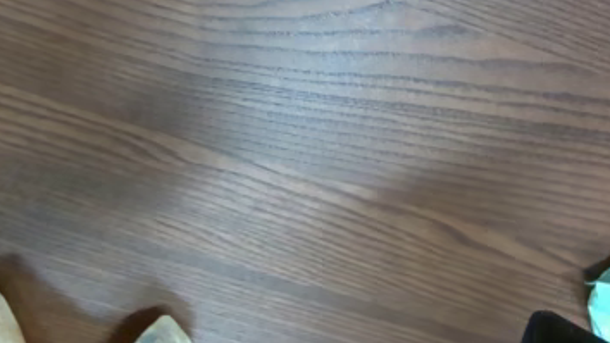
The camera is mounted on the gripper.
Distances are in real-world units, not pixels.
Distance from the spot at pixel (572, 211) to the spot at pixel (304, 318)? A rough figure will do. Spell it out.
eight inches
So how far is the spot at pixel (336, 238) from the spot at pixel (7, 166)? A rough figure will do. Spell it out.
nine inches
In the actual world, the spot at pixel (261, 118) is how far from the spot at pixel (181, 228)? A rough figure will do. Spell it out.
three inches
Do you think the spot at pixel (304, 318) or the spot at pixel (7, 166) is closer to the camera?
the spot at pixel (7, 166)
